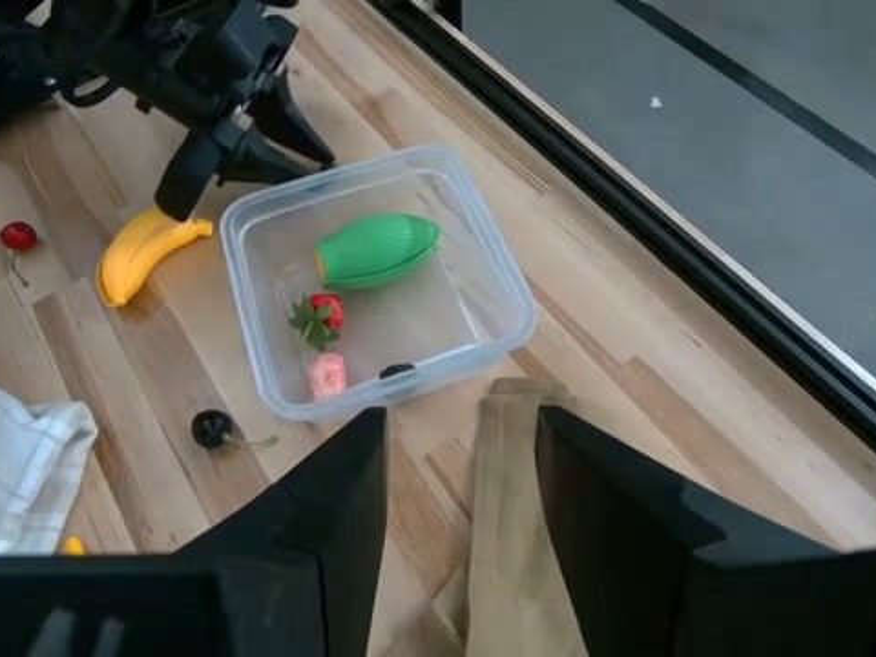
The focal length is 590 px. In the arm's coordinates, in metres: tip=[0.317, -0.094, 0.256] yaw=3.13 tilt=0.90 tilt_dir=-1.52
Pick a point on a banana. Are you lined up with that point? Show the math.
Banana: pixel (152, 236)
Going straight down, the gripper lands at: (462, 599)
Error right in the image ≈ -0.224 m
Error up in the image ≈ 0.244 m
Image right, in the arm's axes = (cos(yaw), sin(yaw)) = (cos(3.13), sin(3.13)) = (-1.000, 0.012)
Image up, in the arm's axes = (-sin(yaw), cos(yaw)) = (-0.012, -1.000)
Move = error right × image right + error up × image up = -0.224 × (-1.000, 0.012) + 0.244 × (-0.012, -1.000) = (0.221, -0.247) m
Goal = tip + move = (0.317, -0.094) + (0.221, -0.247) = (0.538, -0.341) m
Length of the move = √(0.221² + (-0.247)²) = 0.331 m
Lined up (within 0.02 m)? 0.331 ≥ 0.02, so no
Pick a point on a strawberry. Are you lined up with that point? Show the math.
Strawberry: pixel (318, 312)
Going straight down, the gripper lands at: (462, 599)
Error right in the image ≈ -0.090 m
Error up in the image ≈ 0.171 m
Image right, in the arm's axes = (cos(yaw), sin(yaw)) = (cos(3.13), sin(3.13)) = (-1.000, 0.012)
Image up, in the arm's axes = (-sin(yaw), cos(yaw)) = (-0.012, -1.000)
Move = error right × image right + error up × image up = -0.090 × (-1.000, 0.012) + 0.171 × (-0.012, -1.000) = (0.088, -0.172) m
Goal = tip + move = (0.317, -0.094) + (0.088, -0.172) = (0.405, -0.266) m
Length of the move = √(0.088² + (-0.172)²) = 0.193 m
Lined up (within 0.02 m)? 0.193 ≥ 0.02, so no
